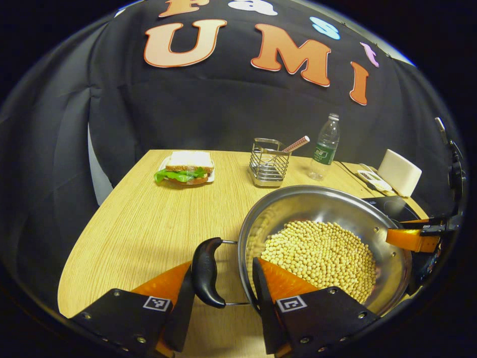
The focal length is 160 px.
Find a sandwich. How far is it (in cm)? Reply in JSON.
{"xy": [189, 165], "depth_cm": 34.0}
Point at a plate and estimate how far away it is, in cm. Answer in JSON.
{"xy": [211, 180], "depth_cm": 37.0}
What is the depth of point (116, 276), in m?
0.14
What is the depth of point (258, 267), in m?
0.12
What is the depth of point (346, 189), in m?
0.37
